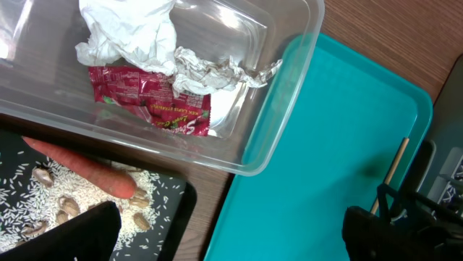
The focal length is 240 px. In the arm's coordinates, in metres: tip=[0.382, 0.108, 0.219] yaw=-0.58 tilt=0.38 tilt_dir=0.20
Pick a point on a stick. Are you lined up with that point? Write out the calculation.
Stick: at (399, 154)
Going straight down, the gripper lands at: (188, 131)
Gap right in the image ≈ 0.367 m
Gap up in the image ≈ -0.066 m
Image right, in the arm's axes = (cos(yaw), sin(yaw)) = (cos(-0.58), sin(-0.58)) = (0.836, -0.548)
Image up, in the arm's axes = (-sin(yaw), cos(yaw)) = (0.548, 0.836)
Move = gap right × image right + gap up × image up = 0.367 × (0.836, -0.548) + (-0.066) × (0.548, 0.836) = (0.271, -0.256) m
New position = tip + move = (0.382, 0.108) + (0.271, -0.256) = (0.653, -0.148) m
Distance to move = √(0.271² + (-0.256)²) = 0.373 m
Lined up (within 0.02 m)? 0.373 ≥ 0.02, so no
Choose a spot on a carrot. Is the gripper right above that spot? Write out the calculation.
Carrot: at (113, 180)
Going straight down, the gripper lands at: (188, 131)
Gap right in the image ≈ -0.085 m
Gap up in the image ≈ -0.057 m
Image right, in the arm's axes = (cos(yaw), sin(yaw)) = (cos(-0.58), sin(-0.58)) = (0.836, -0.548)
Image up, in the arm's axes = (-sin(yaw), cos(yaw)) = (0.548, 0.836)
Move = gap right × image right + gap up × image up = -0.085 × (0.836, -0.548) + (-0.057) × (0.548, 0.836) = (-0.102, -0.001) m
New position = tip + move = (0.382, 0.108) + (-0.102, -0.001) = (0.280, 0.107) m
Distance to move = √((-0.102)² + (-0.001)²) = 0.102 m
Lined up (within 0.02 m)? 0.102 ≥ 0.02, so no
